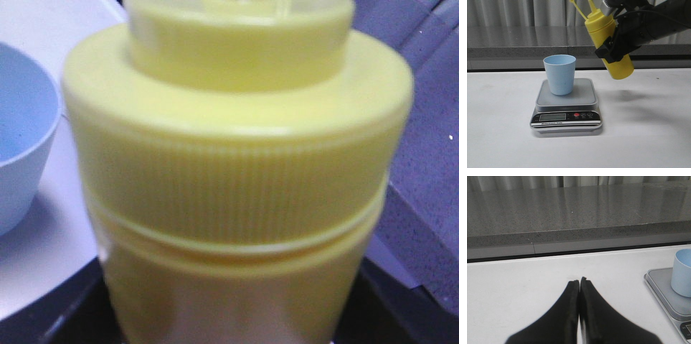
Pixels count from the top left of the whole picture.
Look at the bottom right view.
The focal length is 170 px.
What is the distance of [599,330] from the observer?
0.06 metres

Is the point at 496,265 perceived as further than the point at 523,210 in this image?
No

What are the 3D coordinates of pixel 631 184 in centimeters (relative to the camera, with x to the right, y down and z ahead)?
(31.4, -41.0, 105.3)

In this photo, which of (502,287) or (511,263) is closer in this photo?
(502,287)

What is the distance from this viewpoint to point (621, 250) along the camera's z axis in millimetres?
608

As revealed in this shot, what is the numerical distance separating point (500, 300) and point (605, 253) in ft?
1.15

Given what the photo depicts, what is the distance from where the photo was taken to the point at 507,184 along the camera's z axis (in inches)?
41.00

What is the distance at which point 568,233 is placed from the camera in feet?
1.79

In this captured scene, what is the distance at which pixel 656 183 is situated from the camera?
3.464 ft

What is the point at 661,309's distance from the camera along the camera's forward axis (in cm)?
38.7

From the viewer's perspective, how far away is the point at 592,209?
0.70m

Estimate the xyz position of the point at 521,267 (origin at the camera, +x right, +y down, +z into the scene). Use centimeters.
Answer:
(-17.9, 4.9, 53.7)

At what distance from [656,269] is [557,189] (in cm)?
77.2

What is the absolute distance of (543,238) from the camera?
1.800 feet

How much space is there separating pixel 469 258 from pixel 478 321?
0.875 feet

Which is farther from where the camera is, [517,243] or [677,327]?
[517,243]

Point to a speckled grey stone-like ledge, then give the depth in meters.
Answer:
[572,215], 0.648 meters

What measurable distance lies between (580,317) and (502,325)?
0.33m
